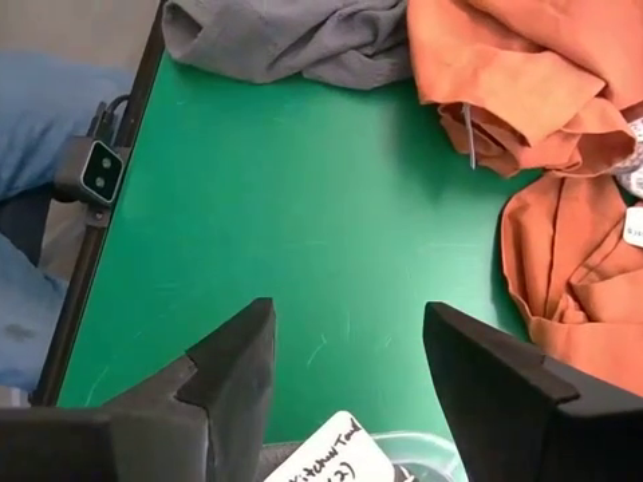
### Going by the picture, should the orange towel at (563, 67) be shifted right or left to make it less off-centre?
Left

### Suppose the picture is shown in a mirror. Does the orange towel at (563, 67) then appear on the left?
Yes

